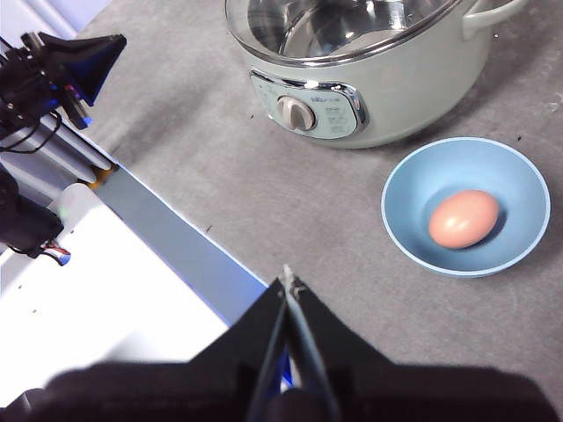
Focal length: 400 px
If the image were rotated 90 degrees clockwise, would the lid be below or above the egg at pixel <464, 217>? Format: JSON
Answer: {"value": "above"}
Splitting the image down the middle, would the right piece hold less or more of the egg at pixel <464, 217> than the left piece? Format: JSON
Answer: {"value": "more"}
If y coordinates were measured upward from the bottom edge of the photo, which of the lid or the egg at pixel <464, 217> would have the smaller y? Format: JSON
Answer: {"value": "the egg"}
